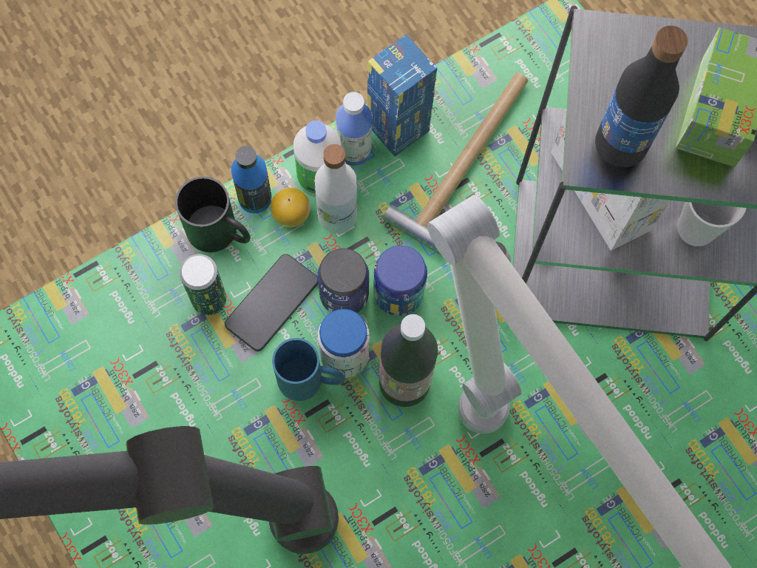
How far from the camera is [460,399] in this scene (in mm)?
1779

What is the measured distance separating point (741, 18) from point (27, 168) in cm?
171.2

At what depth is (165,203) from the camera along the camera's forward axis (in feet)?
9.109

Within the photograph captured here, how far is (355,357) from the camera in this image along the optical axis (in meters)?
1.716

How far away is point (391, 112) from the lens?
5.914 ft

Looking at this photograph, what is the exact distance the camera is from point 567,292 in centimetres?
185.2

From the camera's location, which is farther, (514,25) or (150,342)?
(514,25)

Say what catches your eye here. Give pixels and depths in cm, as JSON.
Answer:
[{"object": "bottle", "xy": [250, 180], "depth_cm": 178.3}, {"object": "mug", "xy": [206, 208], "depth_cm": 189.3}]

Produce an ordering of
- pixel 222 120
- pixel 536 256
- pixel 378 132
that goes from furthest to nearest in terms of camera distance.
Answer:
pixel 222 120
pixel 378 132
pixel 536 256

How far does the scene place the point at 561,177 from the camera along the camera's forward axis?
5.359 ft

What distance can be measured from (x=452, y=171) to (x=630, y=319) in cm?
35.1

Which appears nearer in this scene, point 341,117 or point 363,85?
point 341,117

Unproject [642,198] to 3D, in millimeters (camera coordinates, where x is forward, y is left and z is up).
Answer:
(1430, -306, 99)

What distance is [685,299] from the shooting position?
1.851 metres

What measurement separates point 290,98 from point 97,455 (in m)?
1.744

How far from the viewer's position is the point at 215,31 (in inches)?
114.63

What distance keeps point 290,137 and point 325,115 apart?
0.096 m

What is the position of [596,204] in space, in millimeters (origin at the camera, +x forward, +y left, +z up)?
(1572, -279, 102)
